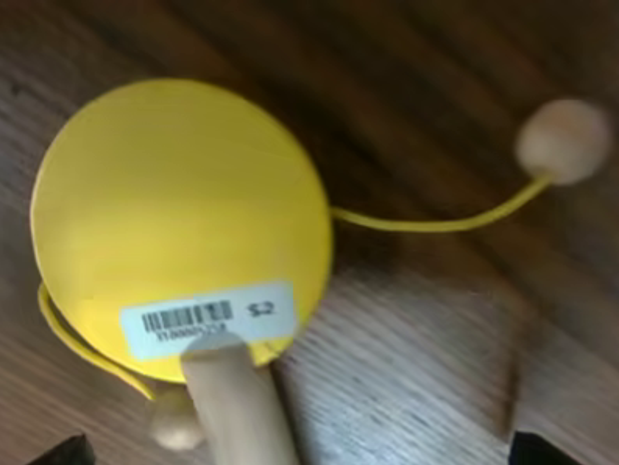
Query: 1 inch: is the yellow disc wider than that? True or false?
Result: true
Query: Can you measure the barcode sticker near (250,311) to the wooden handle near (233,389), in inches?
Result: roughly 0.6 inches
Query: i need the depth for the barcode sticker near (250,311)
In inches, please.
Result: roughly 3.4 inches
